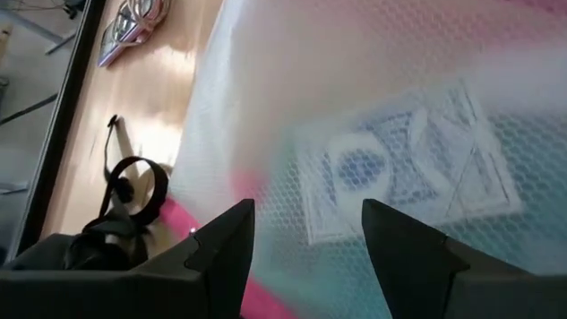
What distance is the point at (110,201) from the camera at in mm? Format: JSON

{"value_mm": 334}

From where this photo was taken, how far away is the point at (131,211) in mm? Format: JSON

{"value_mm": 303}

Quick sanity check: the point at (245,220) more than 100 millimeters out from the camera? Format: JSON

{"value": false}

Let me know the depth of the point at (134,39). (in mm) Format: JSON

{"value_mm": 410}

